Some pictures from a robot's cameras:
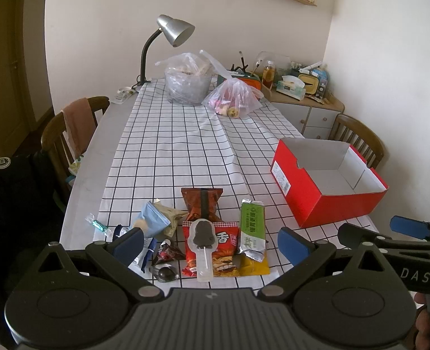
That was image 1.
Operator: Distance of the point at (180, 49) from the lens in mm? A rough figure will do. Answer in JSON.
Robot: {"result_mm": 1045}
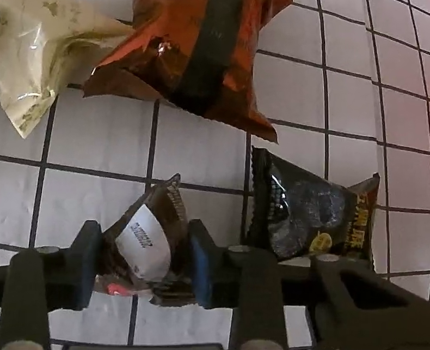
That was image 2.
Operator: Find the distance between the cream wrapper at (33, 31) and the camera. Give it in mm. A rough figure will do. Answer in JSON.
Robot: {"result_mm": 132}
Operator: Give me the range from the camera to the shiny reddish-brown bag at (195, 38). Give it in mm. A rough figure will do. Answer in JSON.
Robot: {"result_mm": 146}
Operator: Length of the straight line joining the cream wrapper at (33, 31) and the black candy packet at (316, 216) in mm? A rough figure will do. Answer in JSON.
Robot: {"result_mm": 138}
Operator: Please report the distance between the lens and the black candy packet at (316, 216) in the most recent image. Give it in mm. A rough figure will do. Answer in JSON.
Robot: {"result_mm": 175}
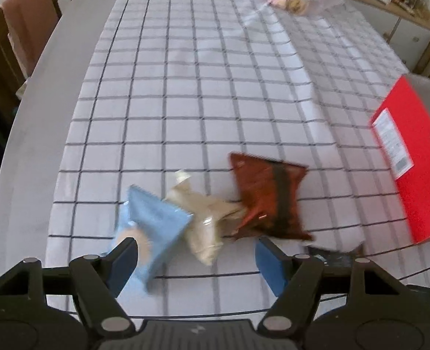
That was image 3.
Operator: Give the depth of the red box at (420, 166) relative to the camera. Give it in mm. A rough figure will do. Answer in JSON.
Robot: {"result_mm": 283}
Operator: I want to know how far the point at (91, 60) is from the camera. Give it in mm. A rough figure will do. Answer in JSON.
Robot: {"result_mm": 379}
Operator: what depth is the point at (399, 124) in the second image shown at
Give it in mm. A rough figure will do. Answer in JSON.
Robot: {"result_mm": 241}
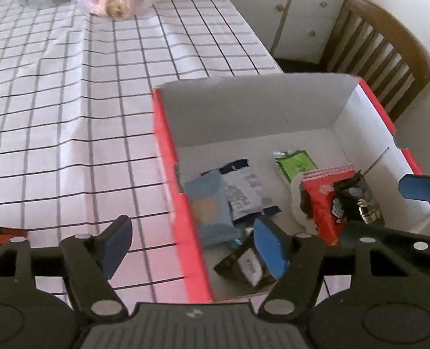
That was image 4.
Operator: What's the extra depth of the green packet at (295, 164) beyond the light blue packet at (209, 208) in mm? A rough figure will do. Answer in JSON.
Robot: {"result_mm": 55}
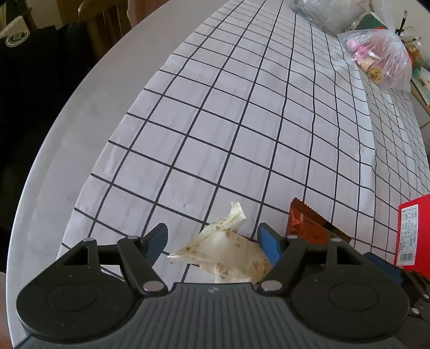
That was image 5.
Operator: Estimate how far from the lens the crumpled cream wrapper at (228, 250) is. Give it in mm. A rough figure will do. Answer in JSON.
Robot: {"result_mm": 130}
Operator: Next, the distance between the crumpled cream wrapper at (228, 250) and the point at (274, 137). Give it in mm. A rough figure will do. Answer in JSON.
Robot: {"result_mm": 148}
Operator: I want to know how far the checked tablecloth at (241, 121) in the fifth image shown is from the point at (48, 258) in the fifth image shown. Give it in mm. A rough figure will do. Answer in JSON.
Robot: {"result_mm": 259}
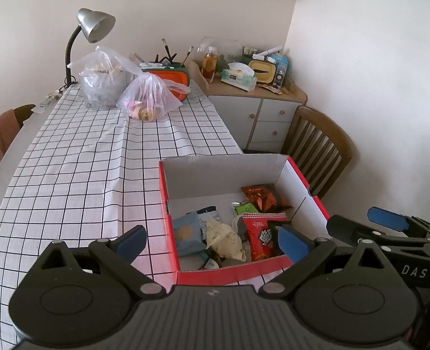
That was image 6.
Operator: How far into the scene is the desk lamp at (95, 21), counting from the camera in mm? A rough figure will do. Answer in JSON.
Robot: {"result_mm": 515}
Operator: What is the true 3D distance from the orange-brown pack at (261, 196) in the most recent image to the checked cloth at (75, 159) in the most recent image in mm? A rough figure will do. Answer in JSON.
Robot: {"result_mm": 483}
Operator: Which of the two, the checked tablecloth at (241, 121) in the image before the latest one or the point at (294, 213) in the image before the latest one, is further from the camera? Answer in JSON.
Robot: {"result": "checked tablecloth at (241, 121) in the image before the latest one"}
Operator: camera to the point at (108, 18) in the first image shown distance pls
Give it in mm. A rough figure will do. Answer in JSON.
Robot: {"result_mm": 799}
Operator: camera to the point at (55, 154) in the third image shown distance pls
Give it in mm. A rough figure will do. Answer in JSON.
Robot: {"result_mm": 290}
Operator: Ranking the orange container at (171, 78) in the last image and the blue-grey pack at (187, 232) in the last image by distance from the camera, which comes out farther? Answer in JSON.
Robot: {"result": "orange container"}
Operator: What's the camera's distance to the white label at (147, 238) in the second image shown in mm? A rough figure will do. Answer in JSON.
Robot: {"result_mm": 131}
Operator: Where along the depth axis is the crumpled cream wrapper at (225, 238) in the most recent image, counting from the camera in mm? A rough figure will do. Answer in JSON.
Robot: {"result_mm": 321}
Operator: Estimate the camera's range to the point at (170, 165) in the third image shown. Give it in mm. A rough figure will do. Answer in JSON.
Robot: {"result_mm": 303}
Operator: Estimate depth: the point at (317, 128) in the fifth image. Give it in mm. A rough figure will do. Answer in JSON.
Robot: {"result_mm": 243}
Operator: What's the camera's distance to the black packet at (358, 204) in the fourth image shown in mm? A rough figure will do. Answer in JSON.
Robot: {"result_mm": 280}
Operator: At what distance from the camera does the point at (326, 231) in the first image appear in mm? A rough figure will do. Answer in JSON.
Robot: {"result_mm": 433}
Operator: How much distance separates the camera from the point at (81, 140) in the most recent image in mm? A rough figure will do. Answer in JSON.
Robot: {"result_mm": 529}
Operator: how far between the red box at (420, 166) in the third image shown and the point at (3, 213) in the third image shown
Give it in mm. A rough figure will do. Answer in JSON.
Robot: {"result_mm": 512}
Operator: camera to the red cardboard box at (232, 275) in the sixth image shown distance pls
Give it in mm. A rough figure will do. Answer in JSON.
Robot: {"result_mm": 283}
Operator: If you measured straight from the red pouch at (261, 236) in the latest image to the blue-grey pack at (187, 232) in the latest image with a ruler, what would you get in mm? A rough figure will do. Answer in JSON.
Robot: {"result_mm": 130}
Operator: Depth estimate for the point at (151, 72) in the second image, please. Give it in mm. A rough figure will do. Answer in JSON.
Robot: {"result_mm": 148}
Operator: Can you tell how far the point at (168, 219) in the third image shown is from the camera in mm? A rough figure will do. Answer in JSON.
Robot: {"result_mm": 224}
